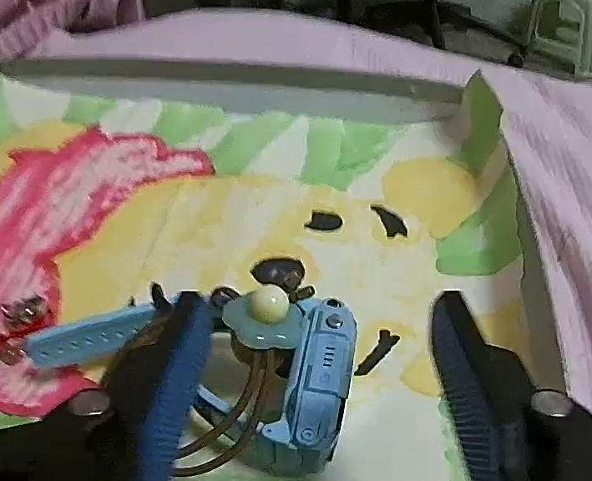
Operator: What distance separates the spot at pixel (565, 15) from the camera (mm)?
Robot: Around 1425 mm
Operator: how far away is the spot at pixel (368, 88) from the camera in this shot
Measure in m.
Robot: Around 0.304 m
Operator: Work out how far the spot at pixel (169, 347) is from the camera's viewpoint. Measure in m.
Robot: Around 0.094 m
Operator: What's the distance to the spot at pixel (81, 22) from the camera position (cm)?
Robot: Around 82.0 cm
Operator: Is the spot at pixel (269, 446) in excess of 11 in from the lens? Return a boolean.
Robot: False
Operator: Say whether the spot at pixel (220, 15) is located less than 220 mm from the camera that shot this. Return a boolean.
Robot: False
